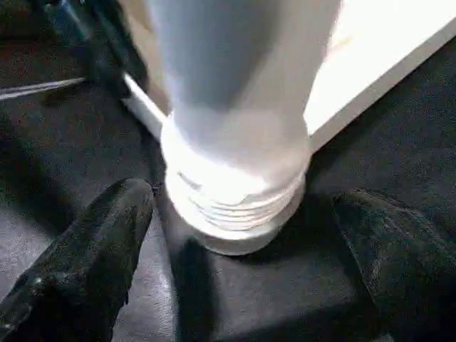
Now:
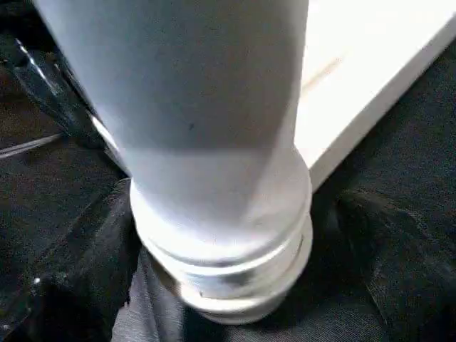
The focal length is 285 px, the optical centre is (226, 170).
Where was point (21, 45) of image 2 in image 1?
out of view
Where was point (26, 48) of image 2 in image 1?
out of view
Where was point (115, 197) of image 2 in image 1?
on the gripper
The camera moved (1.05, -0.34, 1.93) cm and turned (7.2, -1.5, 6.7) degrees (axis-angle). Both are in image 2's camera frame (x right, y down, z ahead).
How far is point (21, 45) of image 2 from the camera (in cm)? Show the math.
Match in image 1: out of view, so can't triangulate
Estimated depth: about 15.2 cm
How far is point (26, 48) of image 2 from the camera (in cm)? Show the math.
Match in image 1: out of view, so can't triangulate
Estimated depth: about 15.2 cm
